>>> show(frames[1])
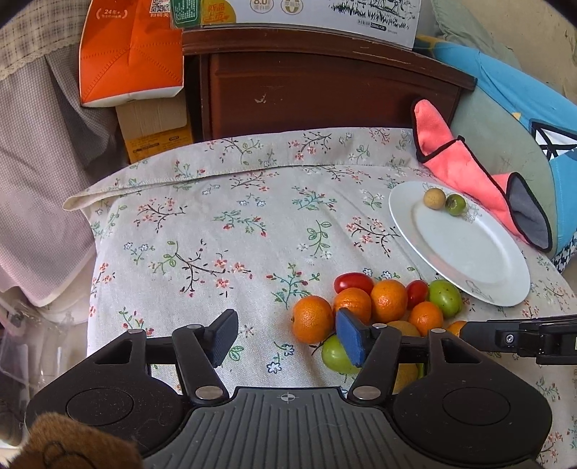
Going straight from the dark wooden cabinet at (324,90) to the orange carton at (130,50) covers 296 millimeters.
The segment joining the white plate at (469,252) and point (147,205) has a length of 360 millimeters.
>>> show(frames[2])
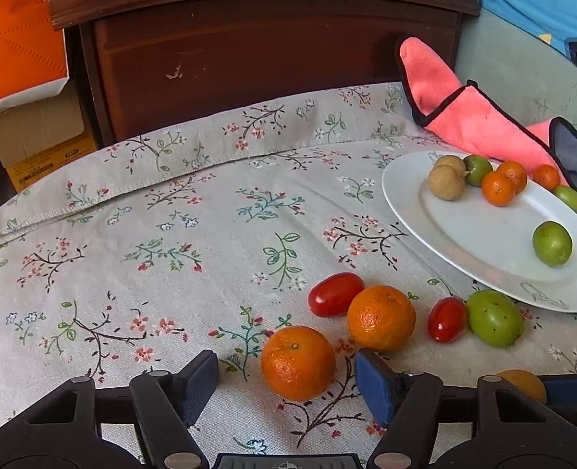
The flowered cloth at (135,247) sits 227 millimeters from the camera.
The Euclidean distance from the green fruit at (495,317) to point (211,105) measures 291 millimeters.
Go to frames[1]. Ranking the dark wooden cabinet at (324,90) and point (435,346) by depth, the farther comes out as the dark wooden cabinet at (324,90).
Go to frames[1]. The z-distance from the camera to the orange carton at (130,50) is 260 millimeters.
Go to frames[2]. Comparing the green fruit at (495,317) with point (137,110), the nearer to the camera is the green fruit at (495,317).
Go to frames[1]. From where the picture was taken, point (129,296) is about 189 millimeters away.
